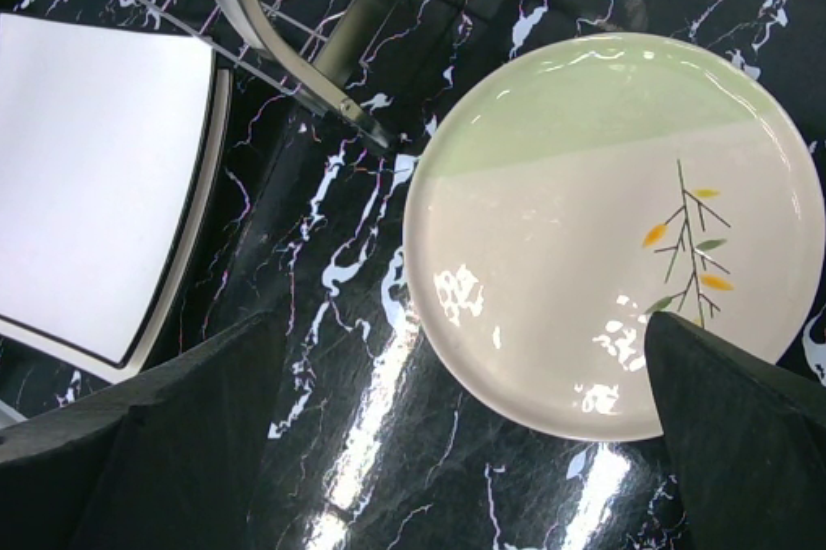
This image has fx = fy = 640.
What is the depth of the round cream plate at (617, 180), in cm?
31.9
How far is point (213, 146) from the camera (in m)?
0.401
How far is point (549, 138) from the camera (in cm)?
34.6
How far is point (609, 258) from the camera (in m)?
0.324
